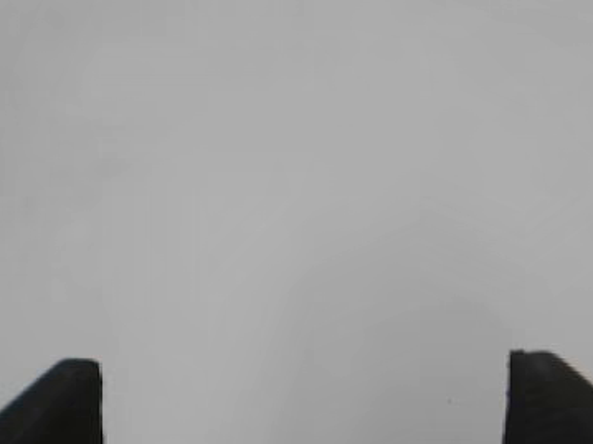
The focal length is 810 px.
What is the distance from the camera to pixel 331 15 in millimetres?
553

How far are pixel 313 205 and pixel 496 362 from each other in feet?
0.43

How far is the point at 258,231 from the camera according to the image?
1.445 feet

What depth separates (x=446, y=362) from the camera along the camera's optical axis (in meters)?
0.40

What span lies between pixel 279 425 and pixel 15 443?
0.957 ft

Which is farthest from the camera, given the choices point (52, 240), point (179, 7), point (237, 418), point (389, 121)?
point (179, 7)

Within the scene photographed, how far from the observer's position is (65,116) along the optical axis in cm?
48.6

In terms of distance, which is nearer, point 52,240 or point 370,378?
point 370,378

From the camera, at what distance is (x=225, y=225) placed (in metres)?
0.44

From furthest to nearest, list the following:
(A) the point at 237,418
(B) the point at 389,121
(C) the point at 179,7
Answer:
1. (C) the point at 179,7
2. (B) the point at 389,121
3. (A) the point at 237,418

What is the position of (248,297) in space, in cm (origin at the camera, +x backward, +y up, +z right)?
(-41.5, -3.9, -2.5)

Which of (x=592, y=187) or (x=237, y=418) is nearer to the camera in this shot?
(x=237, y=418)

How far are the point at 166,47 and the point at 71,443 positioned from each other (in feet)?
1.48

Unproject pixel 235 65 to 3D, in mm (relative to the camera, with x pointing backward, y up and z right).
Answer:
(-519, 99, -39)

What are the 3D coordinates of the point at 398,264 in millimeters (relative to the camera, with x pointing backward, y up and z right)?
(-431, -23, 55)

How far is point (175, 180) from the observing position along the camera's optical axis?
46.0 cm

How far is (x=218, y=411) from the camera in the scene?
1.235 ft

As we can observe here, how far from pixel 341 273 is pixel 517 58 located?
21.2cm

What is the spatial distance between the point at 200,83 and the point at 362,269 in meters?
0.17

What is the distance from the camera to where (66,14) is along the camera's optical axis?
541mm

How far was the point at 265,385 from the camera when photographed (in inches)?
15.17

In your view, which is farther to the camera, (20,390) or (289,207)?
(289,207)

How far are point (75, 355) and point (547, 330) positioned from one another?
235 mm
